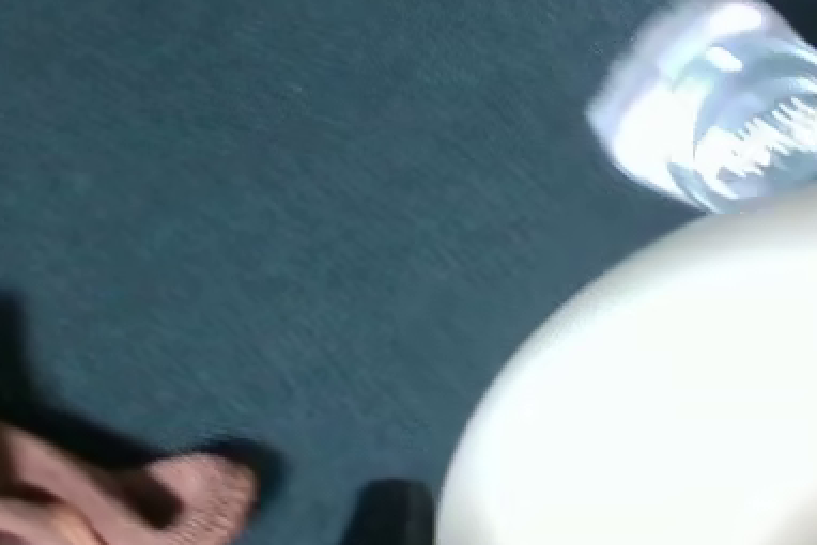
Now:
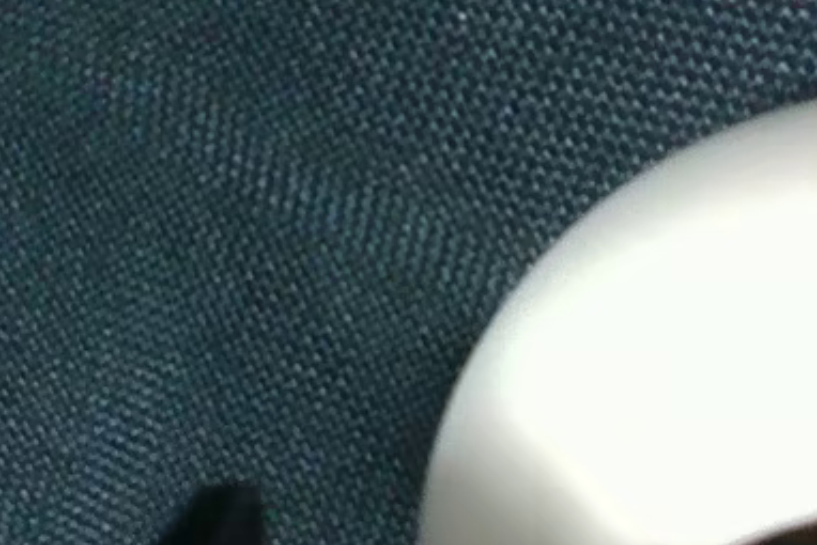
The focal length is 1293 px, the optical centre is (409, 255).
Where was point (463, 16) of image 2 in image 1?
out of view
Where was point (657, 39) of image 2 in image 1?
out of view
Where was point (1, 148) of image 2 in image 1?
out of view
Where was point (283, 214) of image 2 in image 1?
out of view
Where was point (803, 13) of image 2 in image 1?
out of view
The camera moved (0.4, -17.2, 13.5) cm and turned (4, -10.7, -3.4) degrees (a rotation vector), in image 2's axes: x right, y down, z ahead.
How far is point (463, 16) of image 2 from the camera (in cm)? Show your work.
In image 1: out of view, so can't triangulate
Depth by eye ≈ 14.7 cm
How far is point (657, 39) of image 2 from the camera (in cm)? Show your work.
In image 1: out of view, so can't triangulate
Depth by eye ≈ 14.2 cm
